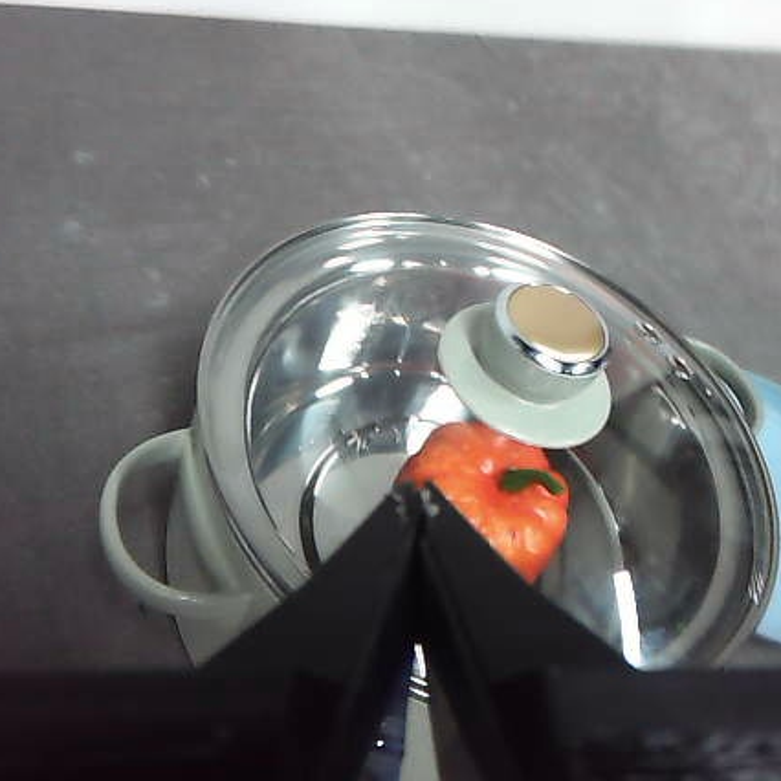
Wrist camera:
Operator: If the gripper were directly over the steamer near (204, 516) but should be over the orange pumpkin near (494, 497), which way should it shift to correct the error, right or left?
Robot: right
Operator: Is the lid near (550, 351) more or less of a hazard to an arm working on the left side of the view than to one on the right?
Robot: less
Operator: Assuming the lens faces north, is the steamer near (204, 516) west or east of the lid near (550, 351)?
Robot: west
